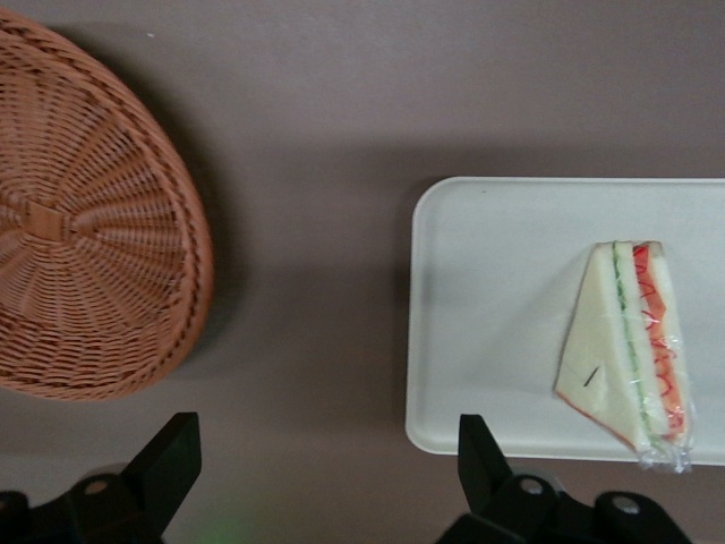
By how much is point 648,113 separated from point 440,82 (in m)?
0.14

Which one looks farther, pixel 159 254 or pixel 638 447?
pixel 159 254

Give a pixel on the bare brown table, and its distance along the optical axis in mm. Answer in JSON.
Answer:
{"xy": [341, 135], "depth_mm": 319}

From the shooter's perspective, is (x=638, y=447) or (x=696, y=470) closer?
(x=638, y=447)

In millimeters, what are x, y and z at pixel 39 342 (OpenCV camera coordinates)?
(-289, 57, 386)

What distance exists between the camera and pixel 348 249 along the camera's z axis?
0.36 meters

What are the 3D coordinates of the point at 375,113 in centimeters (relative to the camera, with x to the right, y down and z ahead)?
(0.7, -11.7, 31.2)

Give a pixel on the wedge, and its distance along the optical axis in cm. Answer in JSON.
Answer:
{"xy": [634, 346], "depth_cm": 30.4}

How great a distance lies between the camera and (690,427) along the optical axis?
11.39 inches

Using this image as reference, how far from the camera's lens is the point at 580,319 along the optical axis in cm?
35.0

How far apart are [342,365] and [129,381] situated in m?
0.18

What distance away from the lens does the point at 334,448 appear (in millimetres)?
446

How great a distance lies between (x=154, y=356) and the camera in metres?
0.36

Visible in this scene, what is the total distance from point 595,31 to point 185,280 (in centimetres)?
32.6

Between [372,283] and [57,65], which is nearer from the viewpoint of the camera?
[57,65]

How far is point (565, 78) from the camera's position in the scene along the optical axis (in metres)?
0.29

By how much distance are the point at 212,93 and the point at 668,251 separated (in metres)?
0.36

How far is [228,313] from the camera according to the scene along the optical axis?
38.8 cm

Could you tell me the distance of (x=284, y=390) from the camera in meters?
0.42
